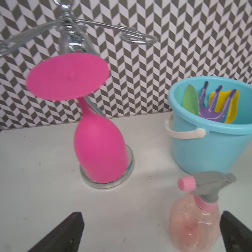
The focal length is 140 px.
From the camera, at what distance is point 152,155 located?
411mm

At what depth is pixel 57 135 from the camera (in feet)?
1.707

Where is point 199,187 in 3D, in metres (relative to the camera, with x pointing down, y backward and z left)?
(0.062, -0.141, -0.079)

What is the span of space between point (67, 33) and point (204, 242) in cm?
35.3

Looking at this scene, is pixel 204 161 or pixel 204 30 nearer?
pixel 204 161

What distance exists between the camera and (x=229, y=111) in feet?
1.093

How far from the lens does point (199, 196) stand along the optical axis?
0.561 feet

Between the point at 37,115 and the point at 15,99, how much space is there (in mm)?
83

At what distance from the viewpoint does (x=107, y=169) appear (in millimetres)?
232

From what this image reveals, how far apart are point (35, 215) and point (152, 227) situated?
25.3cm

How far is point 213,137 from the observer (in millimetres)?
247

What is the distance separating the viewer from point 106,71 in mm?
148

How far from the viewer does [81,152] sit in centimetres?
21.2

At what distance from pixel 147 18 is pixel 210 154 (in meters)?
0.415

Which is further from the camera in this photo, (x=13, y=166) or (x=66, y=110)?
(x=66, y=110)

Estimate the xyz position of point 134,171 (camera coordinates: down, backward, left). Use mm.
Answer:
(115, -378, -27)
